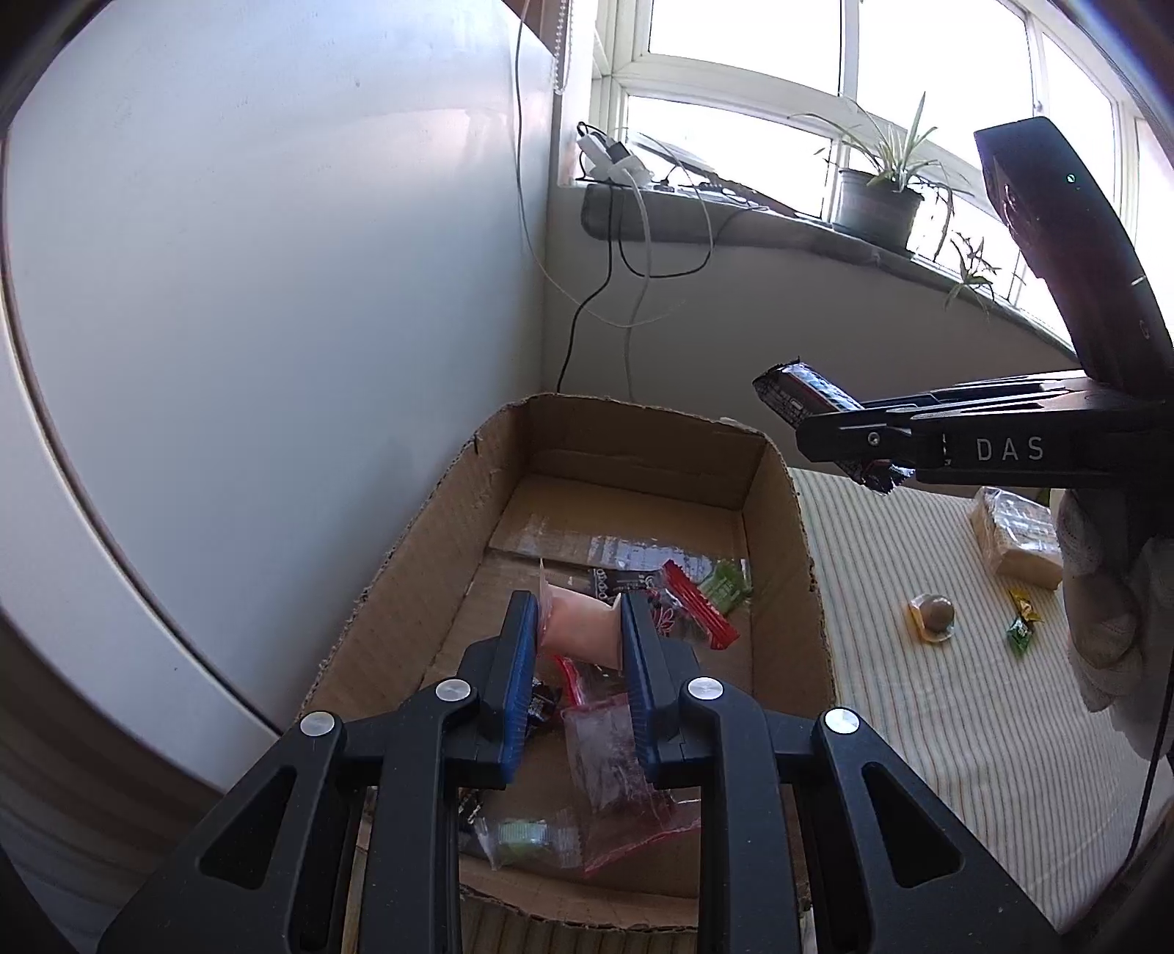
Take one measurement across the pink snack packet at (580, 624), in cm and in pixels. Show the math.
Physical span ≈ 1.9 cm
Endpoints: (572, 659), (588, 595)
Apparent span = sqrt((588 - 572)^2 + (659 - 595)^2) = 66 px
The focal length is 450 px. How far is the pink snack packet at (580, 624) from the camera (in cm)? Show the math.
Depth = focal length * physical span / apparent span = 450 * 1.9 / 66 = 13.0 cm
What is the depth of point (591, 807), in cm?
12.4
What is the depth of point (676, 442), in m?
0.28
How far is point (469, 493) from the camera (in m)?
0.24
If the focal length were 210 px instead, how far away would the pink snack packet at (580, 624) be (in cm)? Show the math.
Depth = focal length * physical span / apparent span = 210 * 1.9 / 66 = 6.0 cm
